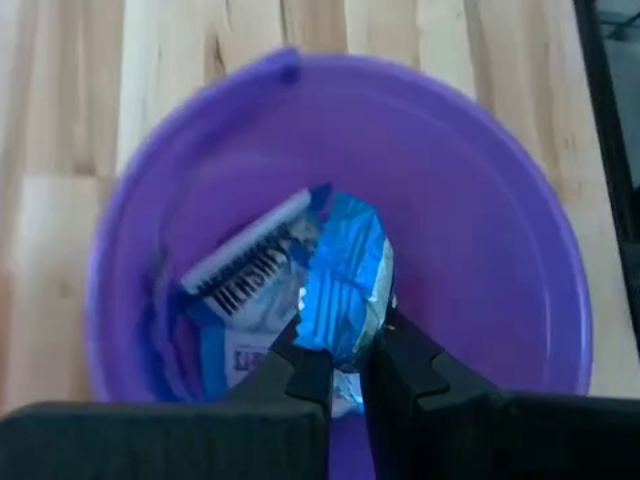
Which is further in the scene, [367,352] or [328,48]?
[328,48]

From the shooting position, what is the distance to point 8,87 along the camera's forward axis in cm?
22.0

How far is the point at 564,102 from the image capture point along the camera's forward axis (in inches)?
12.28

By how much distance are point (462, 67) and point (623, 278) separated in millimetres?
177

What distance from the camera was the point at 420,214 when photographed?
183 millimetres

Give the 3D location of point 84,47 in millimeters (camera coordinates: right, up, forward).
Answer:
(-131, 107, 235)

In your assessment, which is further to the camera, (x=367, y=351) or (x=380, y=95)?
(x=380, y=95)

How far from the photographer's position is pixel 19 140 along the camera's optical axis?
0.216 metres

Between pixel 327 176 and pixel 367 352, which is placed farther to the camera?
pixel 327 176

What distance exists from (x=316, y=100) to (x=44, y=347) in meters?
0.172

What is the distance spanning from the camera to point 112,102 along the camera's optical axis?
232mm

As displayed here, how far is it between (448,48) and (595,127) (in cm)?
12.2

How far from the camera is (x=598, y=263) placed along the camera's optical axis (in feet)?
0.946

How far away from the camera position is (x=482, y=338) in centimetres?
17.1

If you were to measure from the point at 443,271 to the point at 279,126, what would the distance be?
94 millimetres

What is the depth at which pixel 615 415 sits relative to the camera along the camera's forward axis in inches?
1.41

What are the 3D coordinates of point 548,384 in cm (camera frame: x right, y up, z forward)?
(7.4, -4.7, 14.2)

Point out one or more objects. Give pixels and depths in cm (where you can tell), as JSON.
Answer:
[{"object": "purple cup", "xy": [462, 268], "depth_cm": 18.1}, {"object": "shiny blue-white candy", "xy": [348, 272]}]
